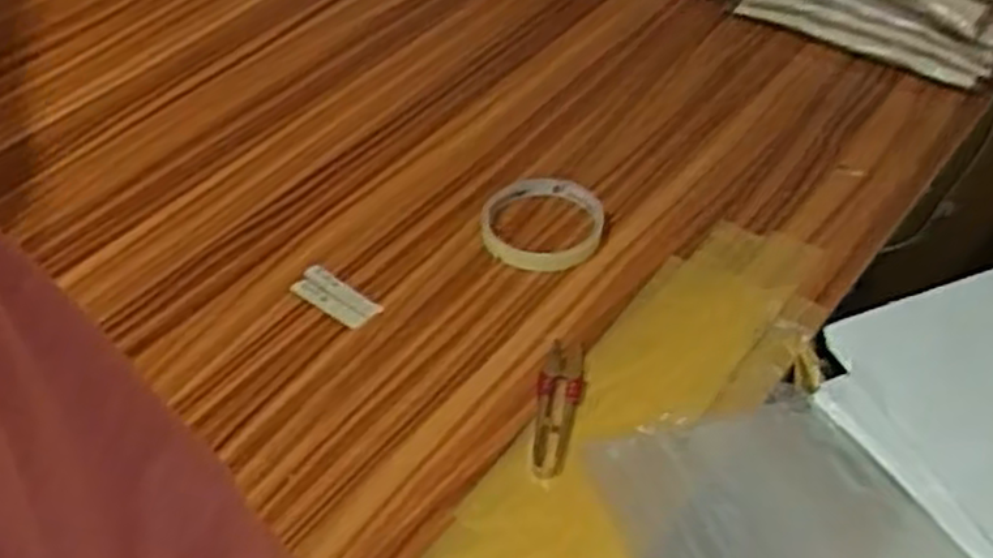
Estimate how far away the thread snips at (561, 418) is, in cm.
59.4
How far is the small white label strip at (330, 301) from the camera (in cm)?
66.2
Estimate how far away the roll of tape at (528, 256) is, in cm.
70.3
